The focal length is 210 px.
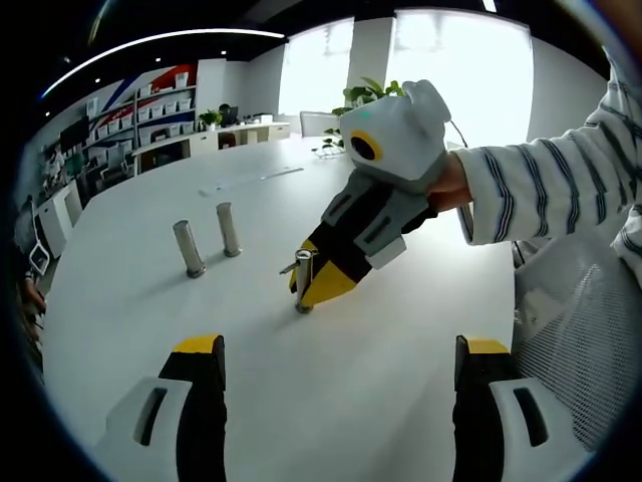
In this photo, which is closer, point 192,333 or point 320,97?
point 192,333

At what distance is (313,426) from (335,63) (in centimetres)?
379.6

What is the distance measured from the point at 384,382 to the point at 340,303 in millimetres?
89

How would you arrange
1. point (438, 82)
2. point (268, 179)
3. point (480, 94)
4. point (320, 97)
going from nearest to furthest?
point (268, 179) → point (480, 94) → point (438, 82) → point (320, 97)

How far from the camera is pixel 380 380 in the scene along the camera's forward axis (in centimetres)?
14.2

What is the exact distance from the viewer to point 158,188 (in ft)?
1.429

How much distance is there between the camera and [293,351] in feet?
0.515

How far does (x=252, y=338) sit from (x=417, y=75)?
114.28 inches

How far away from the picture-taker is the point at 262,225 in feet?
1.018

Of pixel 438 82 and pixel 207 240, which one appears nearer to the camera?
pixel 207 240

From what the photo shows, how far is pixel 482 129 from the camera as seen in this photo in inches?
65.14

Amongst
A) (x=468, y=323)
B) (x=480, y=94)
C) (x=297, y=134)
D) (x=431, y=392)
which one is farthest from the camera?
(x=297, y=134)

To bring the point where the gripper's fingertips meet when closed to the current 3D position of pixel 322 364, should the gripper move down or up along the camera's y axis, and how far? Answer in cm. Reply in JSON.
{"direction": "down", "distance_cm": 3.7}

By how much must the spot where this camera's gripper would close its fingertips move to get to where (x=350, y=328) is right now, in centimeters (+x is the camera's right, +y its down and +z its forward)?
(1.0, 1.7, 6.7)

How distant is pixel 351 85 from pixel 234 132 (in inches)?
97.94

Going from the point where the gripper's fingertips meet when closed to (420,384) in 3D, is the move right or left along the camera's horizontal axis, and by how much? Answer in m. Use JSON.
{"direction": "right", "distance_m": 0.067}

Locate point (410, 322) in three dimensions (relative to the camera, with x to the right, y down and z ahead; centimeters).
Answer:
(7.4, 7.6, 19.1)

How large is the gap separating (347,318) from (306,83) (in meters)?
4.061

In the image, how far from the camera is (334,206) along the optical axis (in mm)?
196

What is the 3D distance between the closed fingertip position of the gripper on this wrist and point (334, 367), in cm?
5.2

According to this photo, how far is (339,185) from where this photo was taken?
491mm

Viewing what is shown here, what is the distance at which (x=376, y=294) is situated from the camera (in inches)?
8.63

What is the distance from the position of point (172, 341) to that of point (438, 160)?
0.908 feet

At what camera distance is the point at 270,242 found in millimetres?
278

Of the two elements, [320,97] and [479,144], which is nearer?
[479,144]

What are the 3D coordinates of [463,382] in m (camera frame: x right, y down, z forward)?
(0.052, 0.056, 0.061)

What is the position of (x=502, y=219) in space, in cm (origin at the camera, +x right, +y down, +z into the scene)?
(16.0, -2.5, 15.7)
